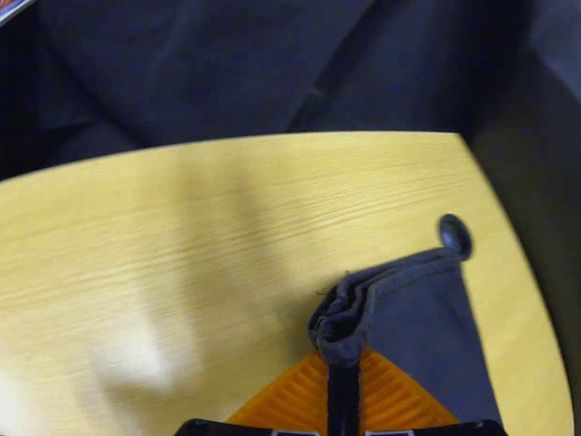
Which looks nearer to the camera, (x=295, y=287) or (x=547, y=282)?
(x=295, y=287)

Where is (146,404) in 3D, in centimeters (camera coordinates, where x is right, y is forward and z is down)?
(-10.6, 14.9, 13.7)

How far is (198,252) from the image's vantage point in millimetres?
211

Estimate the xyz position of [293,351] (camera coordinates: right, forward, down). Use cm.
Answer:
(-0.2, 19.8, 10.9)

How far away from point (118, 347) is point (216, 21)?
1.459 feet

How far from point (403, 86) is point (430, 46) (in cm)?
8.9

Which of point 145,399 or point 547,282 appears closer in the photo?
point 145,399

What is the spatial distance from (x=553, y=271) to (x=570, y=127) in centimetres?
21.0

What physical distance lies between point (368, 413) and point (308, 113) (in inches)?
20.51

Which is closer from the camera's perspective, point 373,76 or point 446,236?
point 446,236

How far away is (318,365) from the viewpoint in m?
0.12

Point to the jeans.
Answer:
(408, 311)

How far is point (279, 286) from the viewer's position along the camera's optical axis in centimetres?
21.8

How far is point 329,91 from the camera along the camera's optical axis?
0.47 m

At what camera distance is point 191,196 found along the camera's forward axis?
0.23 m

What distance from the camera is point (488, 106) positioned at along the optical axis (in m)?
0.30

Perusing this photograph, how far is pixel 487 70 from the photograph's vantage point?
0.904 ft

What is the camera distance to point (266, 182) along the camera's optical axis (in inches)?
9.99
